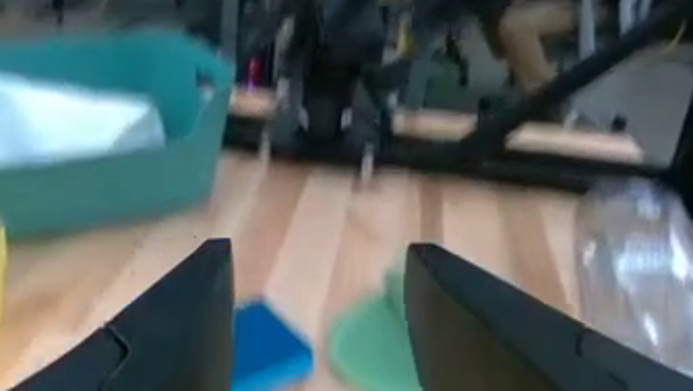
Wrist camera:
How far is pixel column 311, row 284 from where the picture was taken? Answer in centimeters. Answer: About 51.3 cm.
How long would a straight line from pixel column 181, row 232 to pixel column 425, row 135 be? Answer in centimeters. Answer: Roughly 31.2 cm.
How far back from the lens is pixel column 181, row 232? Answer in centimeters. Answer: 55.9 cm, roughly.
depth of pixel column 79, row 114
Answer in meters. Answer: It's roughly 0.566 m from the lens.
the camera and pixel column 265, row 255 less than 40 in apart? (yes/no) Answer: Yes
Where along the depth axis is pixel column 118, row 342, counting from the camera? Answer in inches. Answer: Looks like 2.7 in.
